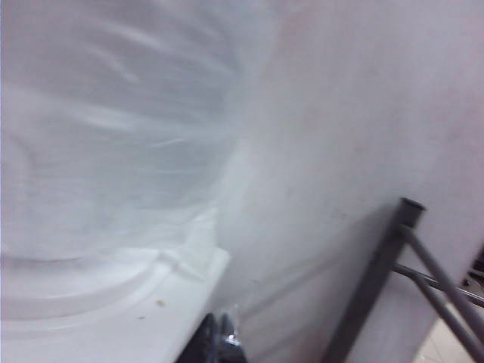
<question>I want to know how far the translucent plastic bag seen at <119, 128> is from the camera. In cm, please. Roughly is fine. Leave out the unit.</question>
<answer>16</answer>
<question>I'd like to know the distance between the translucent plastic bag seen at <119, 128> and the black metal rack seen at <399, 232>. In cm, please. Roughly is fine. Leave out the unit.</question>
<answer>30</answer>
